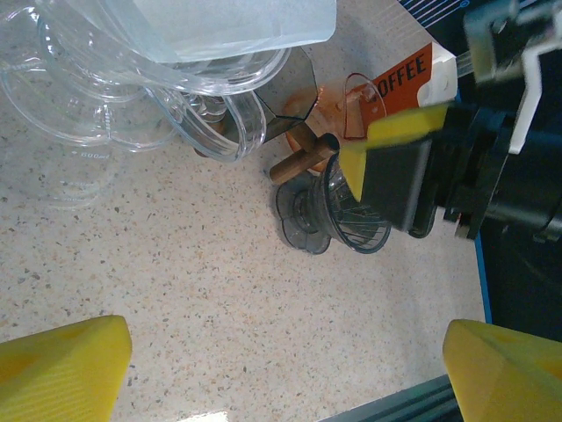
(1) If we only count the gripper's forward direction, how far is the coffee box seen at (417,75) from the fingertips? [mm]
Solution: 405 mm
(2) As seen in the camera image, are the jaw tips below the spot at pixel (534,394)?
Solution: no
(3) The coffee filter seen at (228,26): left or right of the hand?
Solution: left
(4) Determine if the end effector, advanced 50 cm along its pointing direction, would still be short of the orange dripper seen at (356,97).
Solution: no
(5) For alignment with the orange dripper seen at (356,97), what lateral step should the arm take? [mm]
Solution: 81 mm to the right
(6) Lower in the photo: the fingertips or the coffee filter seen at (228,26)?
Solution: the fingertips
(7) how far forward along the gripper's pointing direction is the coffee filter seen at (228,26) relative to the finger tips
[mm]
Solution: 44 mm
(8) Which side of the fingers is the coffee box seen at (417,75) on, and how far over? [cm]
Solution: 16.8 cm to the right
